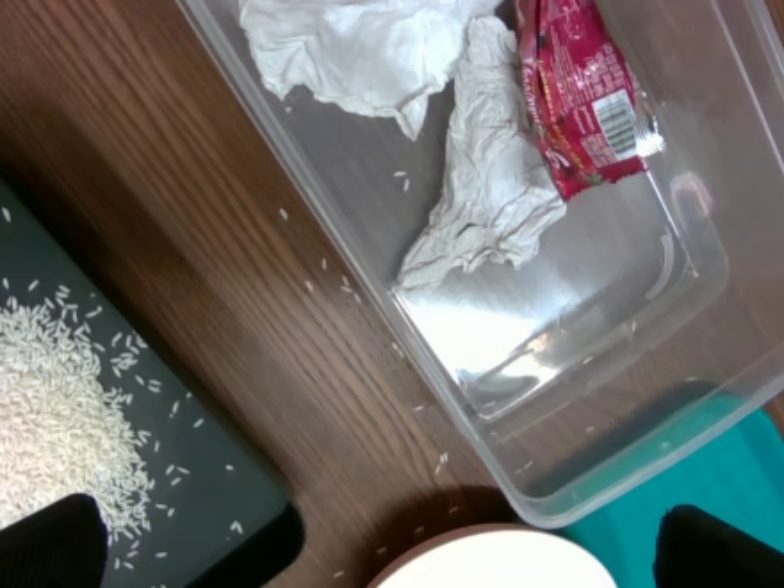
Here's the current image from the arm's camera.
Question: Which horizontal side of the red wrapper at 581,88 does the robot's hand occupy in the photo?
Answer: left

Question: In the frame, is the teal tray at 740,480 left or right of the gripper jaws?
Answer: right

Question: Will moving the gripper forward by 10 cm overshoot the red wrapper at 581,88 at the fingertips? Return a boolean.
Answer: False

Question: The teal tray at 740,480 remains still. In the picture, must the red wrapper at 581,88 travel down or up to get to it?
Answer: down

